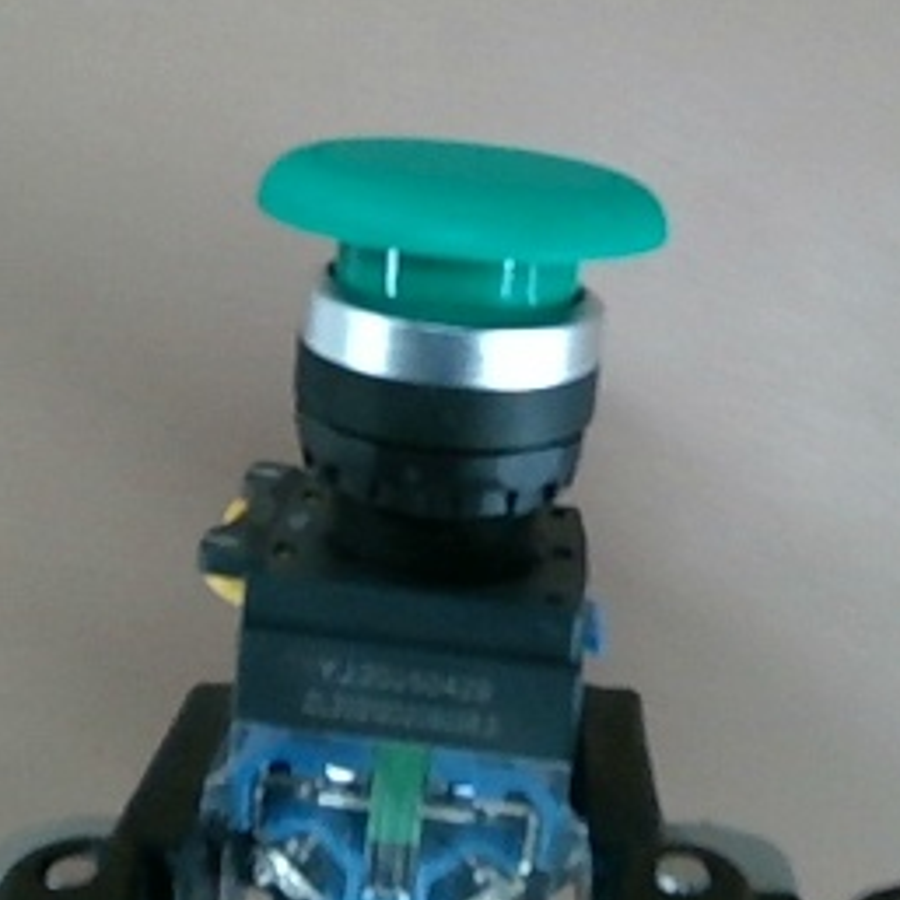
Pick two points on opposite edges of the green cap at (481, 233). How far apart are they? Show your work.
Real size ≈ 3.4 cm
Edges: (293, 224), (661, 243)
Size in the image = √((661 − 293)² + (243 − 224)²) = 368 px
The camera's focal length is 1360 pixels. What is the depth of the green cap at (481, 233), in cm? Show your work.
Distance from the camera = focal length × real size ÷ size in the image = 1360 × 3.4 ÷ 368 = 12.6 cm
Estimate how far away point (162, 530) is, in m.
0.337
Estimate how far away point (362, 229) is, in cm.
12.3
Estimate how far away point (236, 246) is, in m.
0.338
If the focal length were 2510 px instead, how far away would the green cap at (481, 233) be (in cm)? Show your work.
Distance from the camera = focal length × real size ÷ size in the image = 2510 × 3.4 ÷ 368 = 23.2 cm
